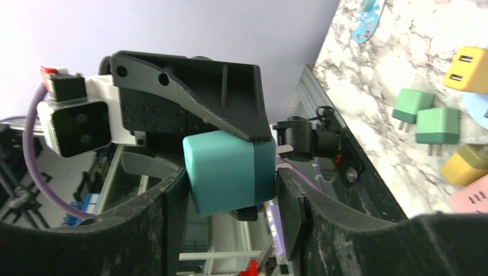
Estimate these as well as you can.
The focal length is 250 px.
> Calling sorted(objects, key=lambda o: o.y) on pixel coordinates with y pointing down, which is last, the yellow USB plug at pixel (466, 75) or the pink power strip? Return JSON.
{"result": "the pink power strip"}
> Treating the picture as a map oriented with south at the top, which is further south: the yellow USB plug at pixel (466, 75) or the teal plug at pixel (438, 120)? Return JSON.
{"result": "the yellow USB plug"}
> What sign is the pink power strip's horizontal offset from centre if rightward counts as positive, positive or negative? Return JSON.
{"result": "positive"}
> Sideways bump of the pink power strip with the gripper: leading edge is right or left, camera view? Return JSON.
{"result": "right"}
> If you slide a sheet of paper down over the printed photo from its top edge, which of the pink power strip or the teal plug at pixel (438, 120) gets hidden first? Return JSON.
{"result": "the teal plug"}
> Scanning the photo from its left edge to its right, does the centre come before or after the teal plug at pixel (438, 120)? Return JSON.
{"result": "before"}
